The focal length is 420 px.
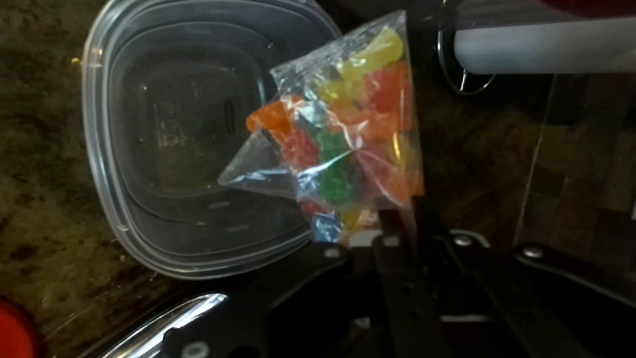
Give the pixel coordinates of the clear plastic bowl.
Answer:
(173, 117)

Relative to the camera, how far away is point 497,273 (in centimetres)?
10.3

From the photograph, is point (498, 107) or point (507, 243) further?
point (507, 243)

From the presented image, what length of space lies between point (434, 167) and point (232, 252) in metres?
0.296

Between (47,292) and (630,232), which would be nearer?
(47,292)

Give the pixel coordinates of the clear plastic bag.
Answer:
[355, 128]

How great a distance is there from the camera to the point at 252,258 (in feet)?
0.841

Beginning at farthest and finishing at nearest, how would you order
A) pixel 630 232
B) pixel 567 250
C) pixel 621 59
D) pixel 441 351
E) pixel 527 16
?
pixel 567 250 > pixel 630 232 > pixel 621 59 > pixel 527 16 > pixel 441 351

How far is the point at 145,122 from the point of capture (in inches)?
11.27

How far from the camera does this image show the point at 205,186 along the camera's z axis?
0.317 meters

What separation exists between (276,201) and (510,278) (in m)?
0.222

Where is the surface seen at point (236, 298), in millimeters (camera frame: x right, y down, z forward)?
(-19, 29, 100)

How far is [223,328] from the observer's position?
90 mm

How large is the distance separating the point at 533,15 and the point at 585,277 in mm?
241

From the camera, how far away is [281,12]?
24.5 cm

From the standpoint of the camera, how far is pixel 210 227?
0.279m

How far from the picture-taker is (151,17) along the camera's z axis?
20.7cm

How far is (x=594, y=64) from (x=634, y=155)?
22.8 cm

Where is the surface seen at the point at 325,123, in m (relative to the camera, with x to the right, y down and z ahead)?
(0.003, -0.023, 0.177)
